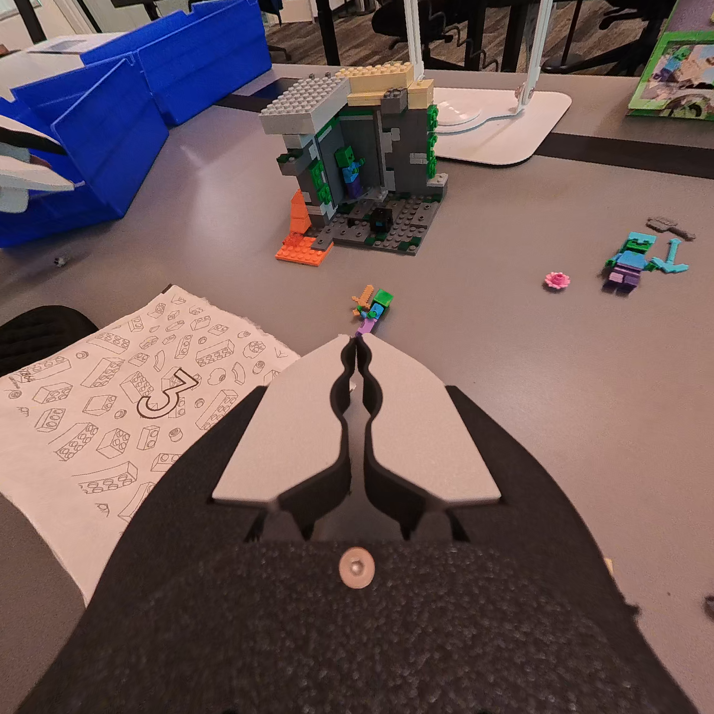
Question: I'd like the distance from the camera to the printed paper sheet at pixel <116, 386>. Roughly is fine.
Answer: Approximately 22 cm.

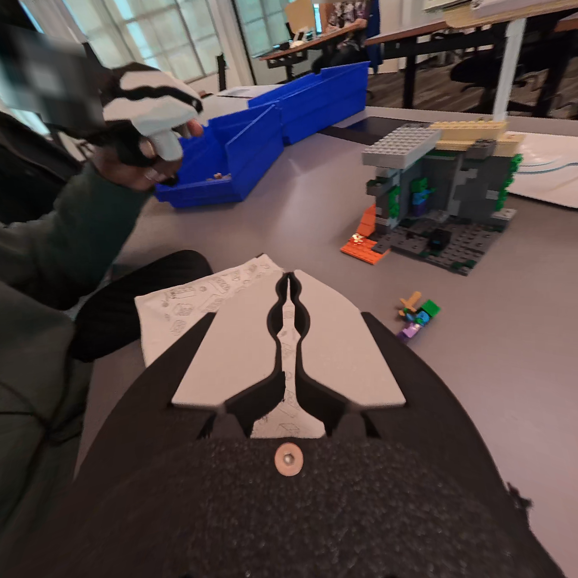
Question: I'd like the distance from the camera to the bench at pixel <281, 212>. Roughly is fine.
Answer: Approximately 41 cm.

